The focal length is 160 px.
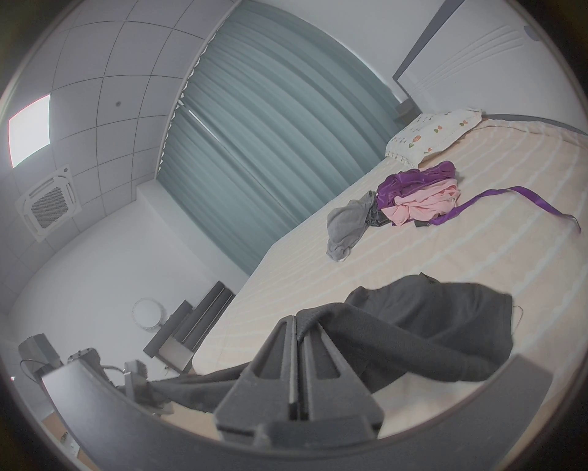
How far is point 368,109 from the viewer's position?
1146 mm

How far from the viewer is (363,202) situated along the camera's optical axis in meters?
0.576

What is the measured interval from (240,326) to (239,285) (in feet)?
7.294

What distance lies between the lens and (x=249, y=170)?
184.4 cm

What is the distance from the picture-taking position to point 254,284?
112.7 cm

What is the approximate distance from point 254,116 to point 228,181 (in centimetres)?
91.0

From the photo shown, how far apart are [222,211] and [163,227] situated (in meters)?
1.270

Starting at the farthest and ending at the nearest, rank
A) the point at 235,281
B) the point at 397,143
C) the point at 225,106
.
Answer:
the point at 235,281
the point at 225,106
the point at 397,143

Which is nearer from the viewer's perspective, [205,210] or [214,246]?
[205,210]

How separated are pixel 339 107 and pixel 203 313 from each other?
3.185 m

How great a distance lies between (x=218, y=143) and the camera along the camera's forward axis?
175.1 centimetres

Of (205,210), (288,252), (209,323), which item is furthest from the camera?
(205,210)

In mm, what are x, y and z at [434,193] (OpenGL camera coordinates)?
(367, 110, -320)

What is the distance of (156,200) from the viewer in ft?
7.612

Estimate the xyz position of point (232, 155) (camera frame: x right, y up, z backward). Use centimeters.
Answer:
(-76.5, 100.5, -179.9)

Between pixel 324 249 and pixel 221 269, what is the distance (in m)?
2.511

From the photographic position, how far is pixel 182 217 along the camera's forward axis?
2.573 metres

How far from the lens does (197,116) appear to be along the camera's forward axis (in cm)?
161.0

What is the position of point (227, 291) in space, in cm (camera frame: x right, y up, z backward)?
(-116.4, -98.0, -258.3)

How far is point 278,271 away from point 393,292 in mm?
793

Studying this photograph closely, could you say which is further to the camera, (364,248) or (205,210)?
(205,210)

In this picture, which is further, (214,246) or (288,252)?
(214,246)

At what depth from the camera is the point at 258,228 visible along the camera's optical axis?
2.296m
